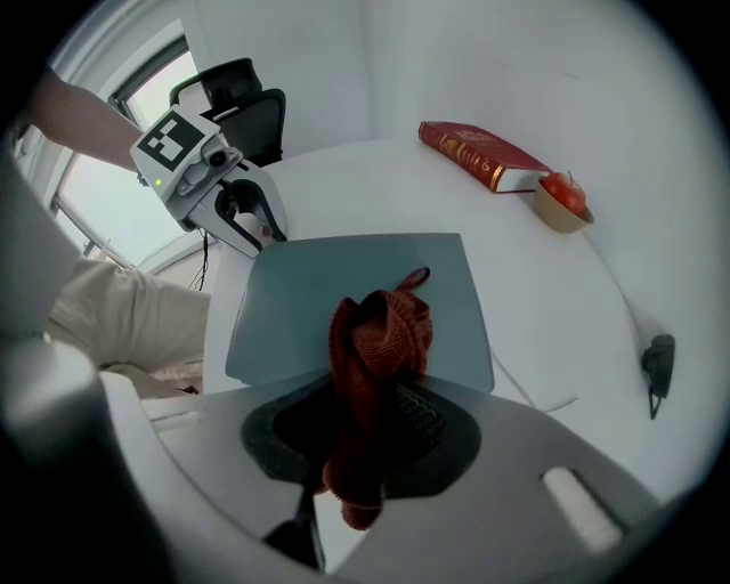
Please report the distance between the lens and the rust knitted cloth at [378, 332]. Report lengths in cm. I'd say 9.2 cm.
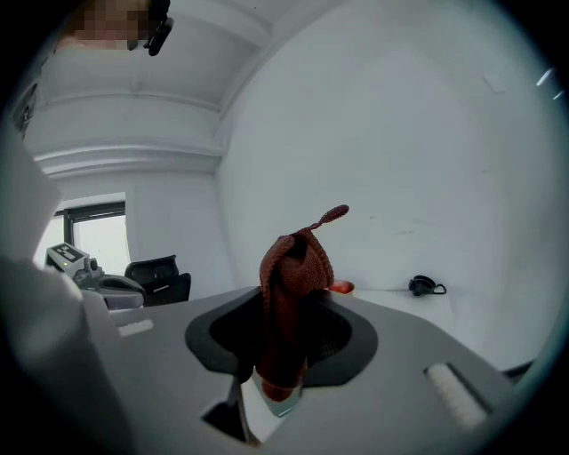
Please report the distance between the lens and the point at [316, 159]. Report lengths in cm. I'd say 58.3 cm.
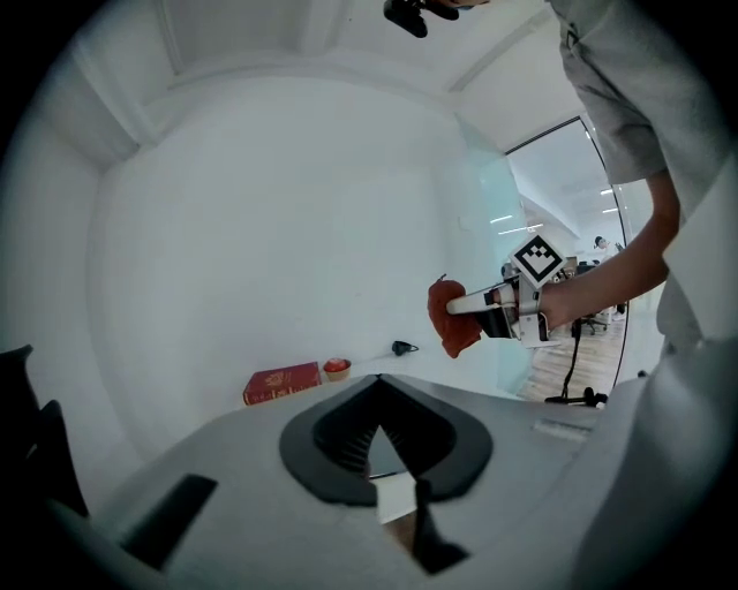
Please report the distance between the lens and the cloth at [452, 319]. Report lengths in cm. I'd say 26.9 cm.
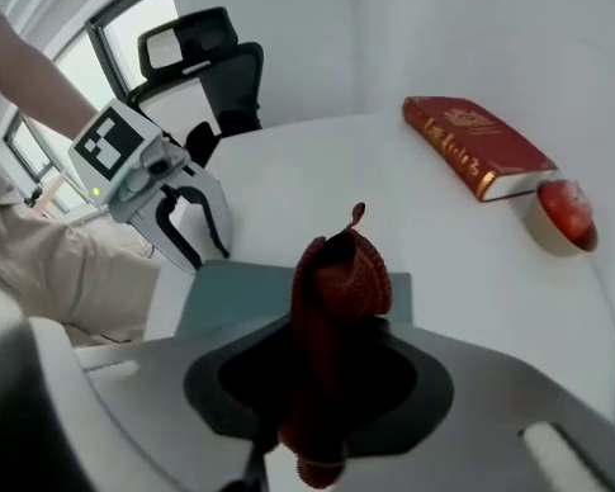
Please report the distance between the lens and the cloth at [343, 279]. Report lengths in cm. I'd say 9.1 cm.
